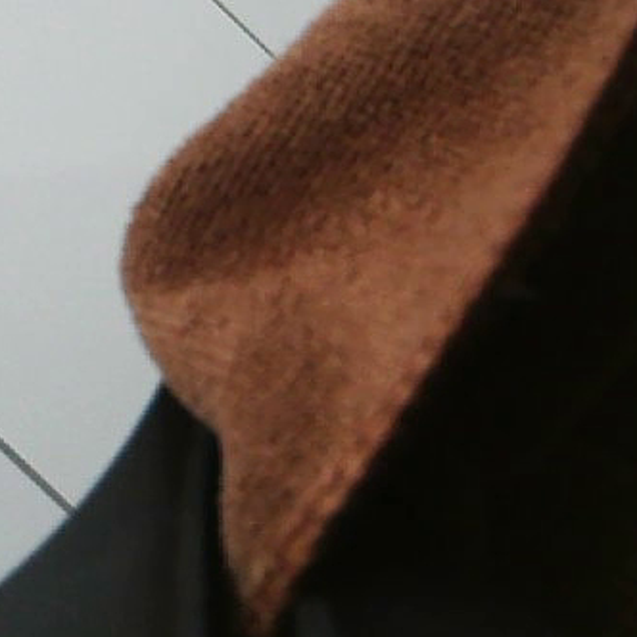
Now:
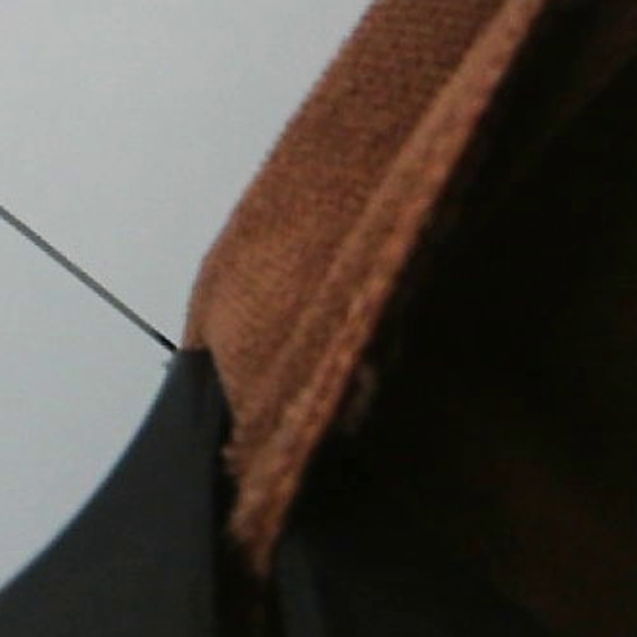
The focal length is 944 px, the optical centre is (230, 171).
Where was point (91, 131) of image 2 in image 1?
[30, 347]
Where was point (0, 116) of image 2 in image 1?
out of view
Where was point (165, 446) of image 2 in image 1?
on the gripper
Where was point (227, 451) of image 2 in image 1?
on the gripper
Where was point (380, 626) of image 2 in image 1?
on the gripper
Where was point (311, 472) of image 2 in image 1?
on the gripper
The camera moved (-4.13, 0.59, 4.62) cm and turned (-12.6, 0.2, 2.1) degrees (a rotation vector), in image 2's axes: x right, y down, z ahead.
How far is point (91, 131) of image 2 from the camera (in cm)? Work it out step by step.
Match in image 1: (30, 347)
Lens distortion: small
Without the rotation = (30, 347) rotated by (12.6, -0.2, -2.1) degrees = (33, 145)
Shift in x = 33 - 91 = -58 px
Pixels from centre = 33 - 230 = -197 px
Depth = (focal length × move right - pixels from centre × move ahead) / shift = (944 × (-4.13) - (-197) × 4.62) / (-58) = (-3898.72 - (-910.14)) / (-58) = -2988.58 / (-58) = 51.5 cm
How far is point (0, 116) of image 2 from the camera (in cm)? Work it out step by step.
Match in image 1: out of view, so can't triangulate
Depth ≈ 51.7 cm
